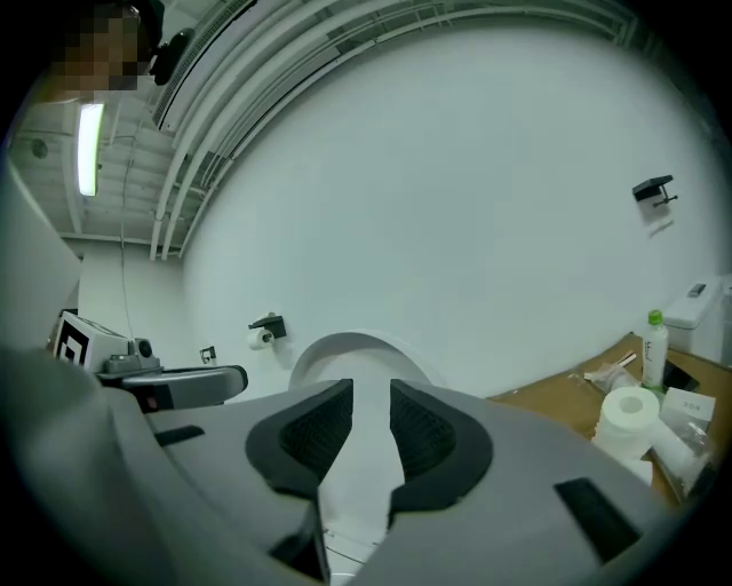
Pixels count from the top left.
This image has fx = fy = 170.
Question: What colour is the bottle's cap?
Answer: Bright green.

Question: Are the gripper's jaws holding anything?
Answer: No, there is nothing between the jaws.

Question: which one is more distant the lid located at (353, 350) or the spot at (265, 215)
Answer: The spot at (265, 215), it's more distant.

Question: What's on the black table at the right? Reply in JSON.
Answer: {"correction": "the table is brown, not black", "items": ["bottle", "white roll", "small white box", "clear plastic packaging"]}

